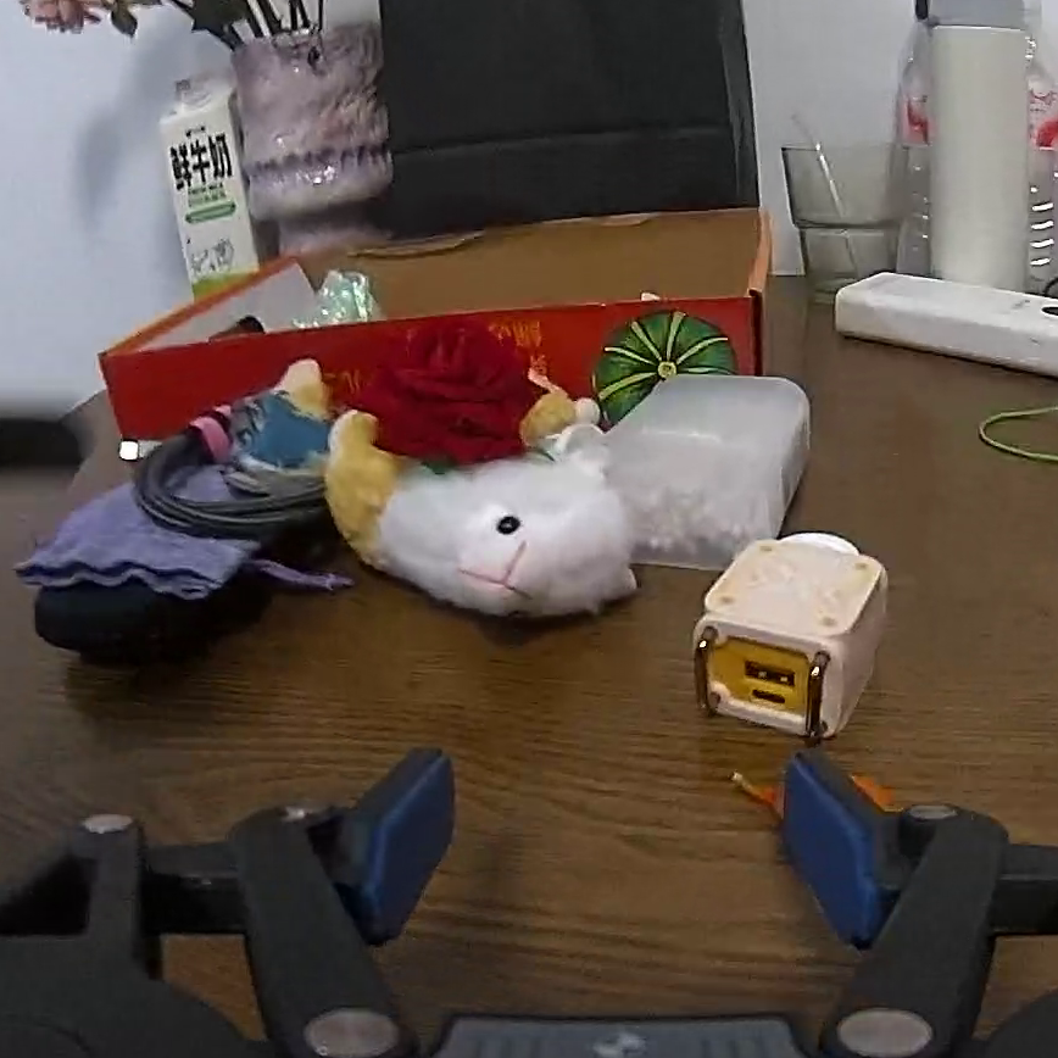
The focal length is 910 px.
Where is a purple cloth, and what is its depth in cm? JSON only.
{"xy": [134, 558], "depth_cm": 27.9}
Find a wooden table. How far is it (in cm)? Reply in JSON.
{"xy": [1048, 772], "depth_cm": 20.7}
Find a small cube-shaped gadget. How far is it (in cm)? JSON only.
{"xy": [792, 644], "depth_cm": 21.8}
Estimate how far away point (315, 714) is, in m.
0.258
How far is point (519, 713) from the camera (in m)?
0.252
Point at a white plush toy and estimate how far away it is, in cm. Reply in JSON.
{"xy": [518, 546], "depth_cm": 26.0}
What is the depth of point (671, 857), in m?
0.201
